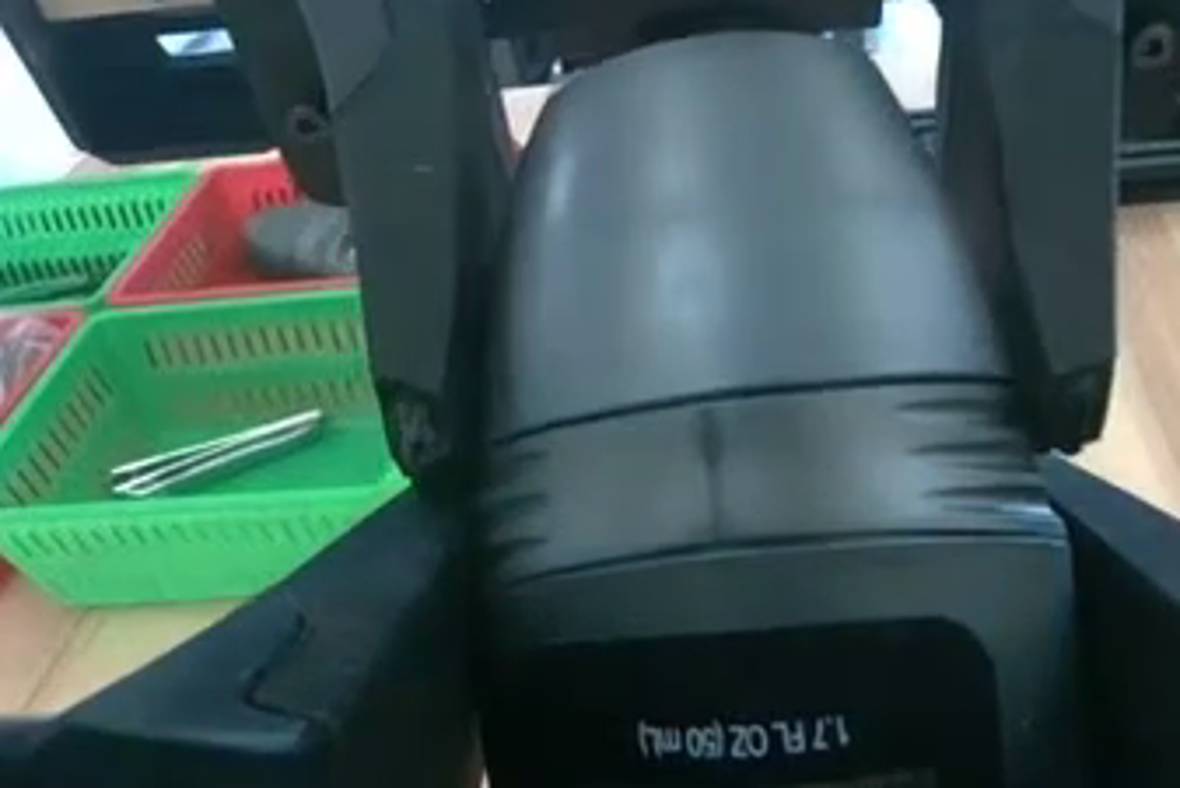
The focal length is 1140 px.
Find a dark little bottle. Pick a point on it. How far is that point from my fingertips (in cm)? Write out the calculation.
Where the fingertips would meet: pixel (770, 486), depth ≈ 11.0 cm
Dark little bottle: pixel (730, 404), depth ≈ 7.3 cm
Forward = object depth - fingertip depth = 7.3 - 11.0 = -3.7 cm
Right of the fingertips ≈ -0.6 cm
Down from the fingertips ≈ -1.2 cm
Total distance = √(forward² + right² + down²) = √((-3.7)² + (-0.6)² + (-1.2)²) = 3.9 cm
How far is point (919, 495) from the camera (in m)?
0.073
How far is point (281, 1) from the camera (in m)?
0.128
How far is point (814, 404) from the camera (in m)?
0.073
